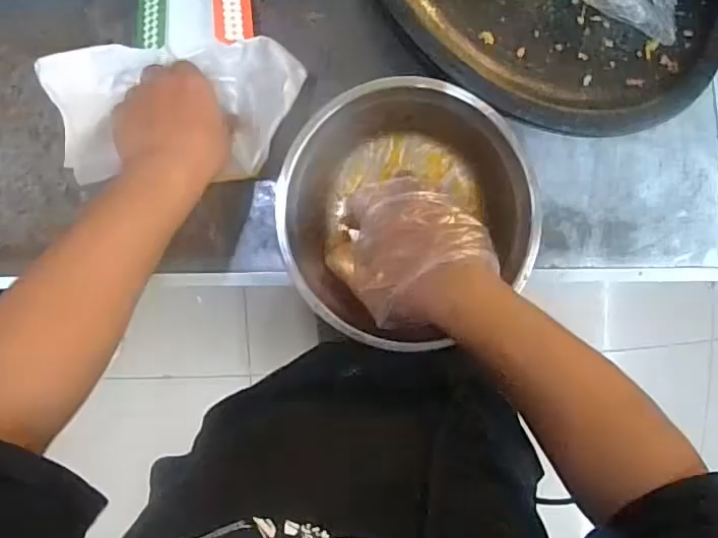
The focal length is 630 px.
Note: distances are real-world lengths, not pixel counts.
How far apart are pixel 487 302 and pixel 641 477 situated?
0.16 metres

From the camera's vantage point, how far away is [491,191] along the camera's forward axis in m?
0.53

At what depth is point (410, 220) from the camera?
19.23 inches

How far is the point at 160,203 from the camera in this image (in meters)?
0.40

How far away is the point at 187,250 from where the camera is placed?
570mm

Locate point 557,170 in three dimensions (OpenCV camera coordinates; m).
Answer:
(0.193, -0.091, 0.575)

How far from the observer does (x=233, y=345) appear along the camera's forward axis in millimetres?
1382

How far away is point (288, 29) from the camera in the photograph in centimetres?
55.2

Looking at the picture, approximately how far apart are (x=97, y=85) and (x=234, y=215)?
17.2 cm

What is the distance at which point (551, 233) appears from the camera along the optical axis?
578 millimetres

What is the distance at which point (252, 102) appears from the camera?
53.2 cm

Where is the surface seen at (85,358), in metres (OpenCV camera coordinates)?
(-0.155, 0.052, 0.332)

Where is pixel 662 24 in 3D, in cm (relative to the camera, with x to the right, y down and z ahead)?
(29.3, -21.3, 49.6)

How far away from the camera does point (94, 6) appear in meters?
0.55
